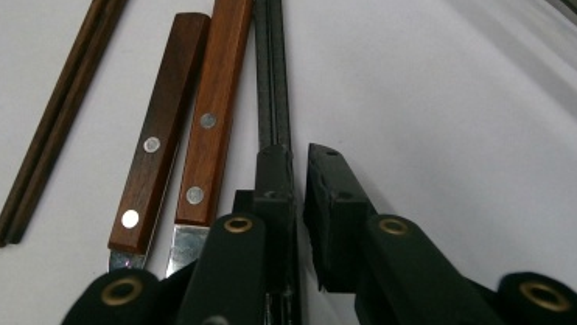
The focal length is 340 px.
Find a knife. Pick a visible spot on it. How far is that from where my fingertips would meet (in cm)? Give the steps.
Where the fingertips would meet: pixel (289, 165), depth ≈ 11.2 cm
Knife: pixel (234, 2), depth ≈ 13.8 cm
Ahead = object depth - fingertip depth = 13.8 - 11.2 = 2.6 cm
Right of the fingertips ≈ -2.0 cm
Down from the fingertips ≈ -6.5 cm
Distance = sqrt(ahead^2 + right^2 + down^2) = sqrt(2.6^2 + (-2.0)^2 + (-6.5)^2) = 7.3 cm
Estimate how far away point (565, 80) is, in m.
0.119
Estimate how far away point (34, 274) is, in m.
0.117
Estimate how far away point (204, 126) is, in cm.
12.0
